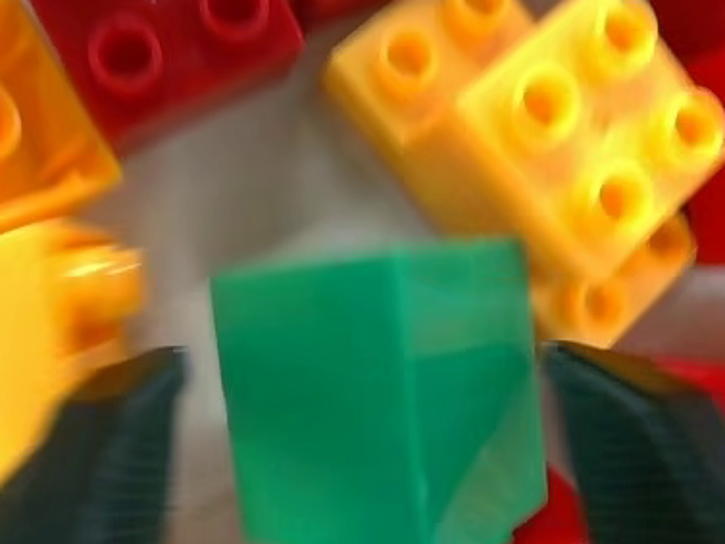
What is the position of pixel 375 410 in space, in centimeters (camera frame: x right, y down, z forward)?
(0.2, 1.6, 8.7)

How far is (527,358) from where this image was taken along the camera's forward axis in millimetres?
101

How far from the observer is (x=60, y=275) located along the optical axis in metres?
0.088

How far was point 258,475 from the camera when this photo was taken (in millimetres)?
96

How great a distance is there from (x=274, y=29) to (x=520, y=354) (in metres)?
0.053

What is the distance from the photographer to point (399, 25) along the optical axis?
0.360 feet

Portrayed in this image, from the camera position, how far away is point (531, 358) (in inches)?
4.01

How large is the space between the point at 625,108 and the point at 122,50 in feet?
0.221

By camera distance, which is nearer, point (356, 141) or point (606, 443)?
point (606, 443)

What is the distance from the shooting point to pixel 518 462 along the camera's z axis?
0.322ft

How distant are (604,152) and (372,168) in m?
0.037

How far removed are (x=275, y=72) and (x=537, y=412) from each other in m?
0.060

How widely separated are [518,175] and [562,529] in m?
0.049

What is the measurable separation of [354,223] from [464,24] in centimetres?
3.5

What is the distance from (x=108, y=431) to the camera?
7.4 centimetres

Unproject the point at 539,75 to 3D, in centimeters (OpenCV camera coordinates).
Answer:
(2.3, -2.5, 10.0)

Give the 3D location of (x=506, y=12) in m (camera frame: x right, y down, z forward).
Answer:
(0.021, -0.037, 0.111)

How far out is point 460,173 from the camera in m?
0.108

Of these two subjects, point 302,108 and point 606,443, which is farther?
point 302,108

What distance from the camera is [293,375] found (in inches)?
3.65
